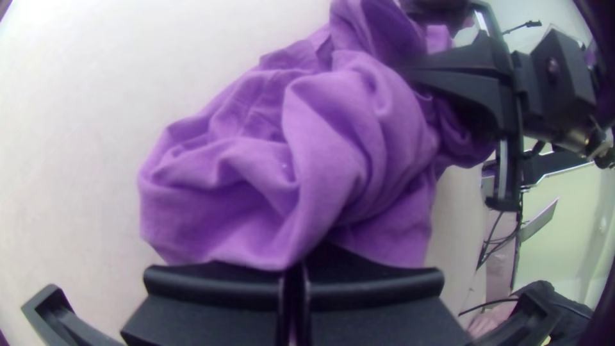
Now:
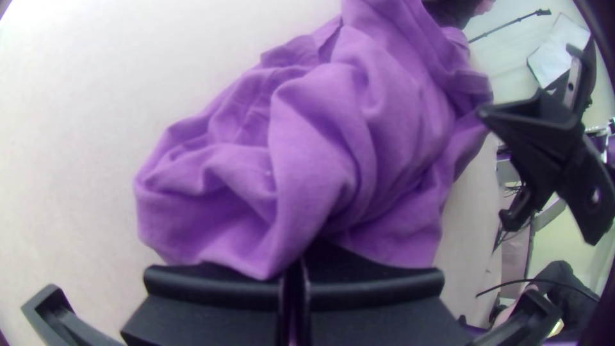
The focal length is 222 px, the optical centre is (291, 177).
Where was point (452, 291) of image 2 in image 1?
hidden
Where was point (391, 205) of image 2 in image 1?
on the gripper
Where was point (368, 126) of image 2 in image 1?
moved
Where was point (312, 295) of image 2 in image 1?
on the gripper
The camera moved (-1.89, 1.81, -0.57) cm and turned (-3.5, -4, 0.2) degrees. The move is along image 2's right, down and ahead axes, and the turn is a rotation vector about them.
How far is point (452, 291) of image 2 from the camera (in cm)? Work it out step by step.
Same point in image 1: hidden, so can't triangulate
Depth by eye ≈ 16.1 cm
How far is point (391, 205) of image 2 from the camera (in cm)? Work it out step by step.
Same point in image 1: it moves with the camera, so can't triangulate
Depth by eye ≈ 10.4 cm
